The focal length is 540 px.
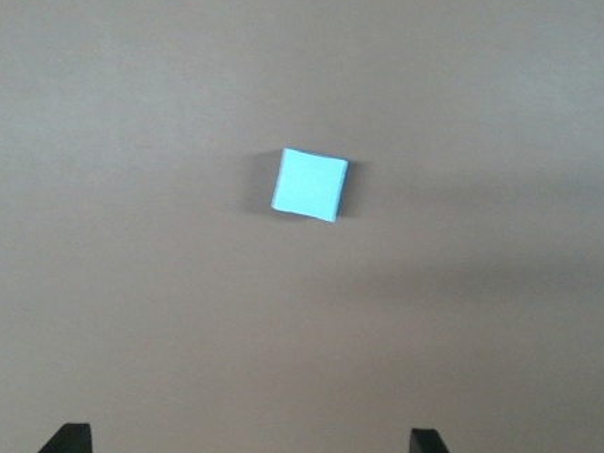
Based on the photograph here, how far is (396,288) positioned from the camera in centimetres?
58.7

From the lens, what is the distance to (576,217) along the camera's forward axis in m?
0.58

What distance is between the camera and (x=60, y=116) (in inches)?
21.92

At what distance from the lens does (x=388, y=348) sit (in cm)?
59.6

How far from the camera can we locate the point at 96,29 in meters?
0.55

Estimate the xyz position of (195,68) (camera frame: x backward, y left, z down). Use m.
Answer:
(-0.552, 0.109, -0.160)

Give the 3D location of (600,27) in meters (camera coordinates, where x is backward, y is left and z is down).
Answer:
(-0.551, -0.296, -0.197)

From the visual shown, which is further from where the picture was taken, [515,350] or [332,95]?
[515,350]

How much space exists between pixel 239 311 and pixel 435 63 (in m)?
0.33

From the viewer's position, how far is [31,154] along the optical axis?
562 mm

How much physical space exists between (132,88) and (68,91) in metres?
0.07

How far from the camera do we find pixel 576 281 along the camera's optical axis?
0.59 m

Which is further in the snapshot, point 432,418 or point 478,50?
point 432,418

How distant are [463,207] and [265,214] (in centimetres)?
20.8

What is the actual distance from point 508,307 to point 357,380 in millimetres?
184

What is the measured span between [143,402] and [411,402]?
0.31 m

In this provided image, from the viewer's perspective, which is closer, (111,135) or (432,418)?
(111,135)

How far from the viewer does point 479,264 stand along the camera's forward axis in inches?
22.99

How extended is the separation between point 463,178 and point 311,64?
19.6 cm

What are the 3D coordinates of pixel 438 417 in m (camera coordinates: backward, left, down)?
(-0.608, -0.155, 0.218)

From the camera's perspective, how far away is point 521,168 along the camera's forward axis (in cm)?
57.0
